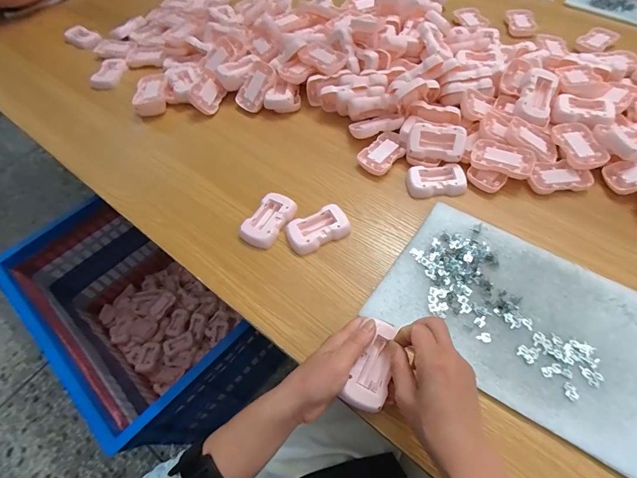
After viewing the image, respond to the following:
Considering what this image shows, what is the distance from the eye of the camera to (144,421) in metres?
0.65

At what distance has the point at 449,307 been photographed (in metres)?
0.40

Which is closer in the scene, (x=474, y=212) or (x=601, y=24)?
(x=474, y=212)

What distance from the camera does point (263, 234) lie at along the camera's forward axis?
0.47 m

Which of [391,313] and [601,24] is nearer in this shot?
[391,313]

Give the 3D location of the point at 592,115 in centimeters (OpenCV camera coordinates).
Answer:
(42.0, -18.8, 49.1)

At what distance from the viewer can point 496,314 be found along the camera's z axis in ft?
1.27

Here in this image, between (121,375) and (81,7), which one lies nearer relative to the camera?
(121,375)

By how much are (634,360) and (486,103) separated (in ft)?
1.35

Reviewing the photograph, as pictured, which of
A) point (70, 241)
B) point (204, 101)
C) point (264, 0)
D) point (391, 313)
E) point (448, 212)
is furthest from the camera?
point (70, 241)

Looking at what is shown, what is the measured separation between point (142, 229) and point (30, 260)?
2.042 ft

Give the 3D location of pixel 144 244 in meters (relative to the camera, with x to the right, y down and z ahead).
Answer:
(-0.546, 0.018, 1.132)

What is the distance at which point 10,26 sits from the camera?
91.6 centimetres

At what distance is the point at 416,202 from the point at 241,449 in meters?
0.38

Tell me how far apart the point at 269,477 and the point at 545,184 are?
1.773 feet

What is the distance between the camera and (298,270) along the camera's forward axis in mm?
457

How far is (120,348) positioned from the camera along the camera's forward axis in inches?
40.65

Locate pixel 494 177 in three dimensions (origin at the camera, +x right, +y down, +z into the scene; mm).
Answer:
(267, -92, 493)

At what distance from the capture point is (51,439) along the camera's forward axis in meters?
1.02

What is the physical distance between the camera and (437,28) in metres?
0.62

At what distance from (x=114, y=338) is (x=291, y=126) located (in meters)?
0.85

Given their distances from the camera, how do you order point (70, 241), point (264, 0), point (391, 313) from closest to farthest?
point (391, 313)
point (264, 0)
point (70, 241)

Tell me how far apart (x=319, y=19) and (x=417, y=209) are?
0.53 metres
